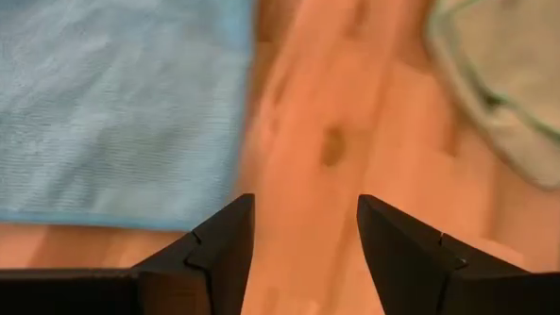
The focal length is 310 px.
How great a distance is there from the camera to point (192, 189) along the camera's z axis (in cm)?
20.2

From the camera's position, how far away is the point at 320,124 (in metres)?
0.236

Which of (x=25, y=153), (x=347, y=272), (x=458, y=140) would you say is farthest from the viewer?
(x=458, y=140)

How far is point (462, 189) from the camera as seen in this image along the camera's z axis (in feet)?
0.858

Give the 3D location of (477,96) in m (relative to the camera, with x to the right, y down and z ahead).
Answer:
(0.178, -0.055, 0.271)

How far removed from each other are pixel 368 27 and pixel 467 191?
0.550 ft

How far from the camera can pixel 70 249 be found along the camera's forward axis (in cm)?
17.8

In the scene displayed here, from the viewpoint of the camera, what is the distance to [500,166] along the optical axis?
278 millimetres

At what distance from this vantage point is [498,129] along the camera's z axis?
268mm

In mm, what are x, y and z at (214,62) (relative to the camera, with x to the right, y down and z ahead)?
(-47, -69, 222)

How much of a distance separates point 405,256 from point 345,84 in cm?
19.5

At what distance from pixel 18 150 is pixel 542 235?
1.362 feet

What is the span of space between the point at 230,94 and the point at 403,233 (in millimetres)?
173

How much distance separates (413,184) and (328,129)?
0.085 meters

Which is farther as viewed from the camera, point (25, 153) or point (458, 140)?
point (458, 140)

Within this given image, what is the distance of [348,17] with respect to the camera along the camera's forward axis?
26.2cm

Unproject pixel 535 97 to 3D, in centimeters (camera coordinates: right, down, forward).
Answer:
(22.7, -5.3, 26.6)

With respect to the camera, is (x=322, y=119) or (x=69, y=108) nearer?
(x=69, y=108)

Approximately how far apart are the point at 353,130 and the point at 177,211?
14.4 centimetres

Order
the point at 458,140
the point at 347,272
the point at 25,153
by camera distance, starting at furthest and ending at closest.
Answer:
the point at 458,140
the point at 347,272
the point at 25,153

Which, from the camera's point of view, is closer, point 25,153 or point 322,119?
point 25,153

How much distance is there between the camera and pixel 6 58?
0.610 ft

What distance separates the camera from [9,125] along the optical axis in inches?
7.10
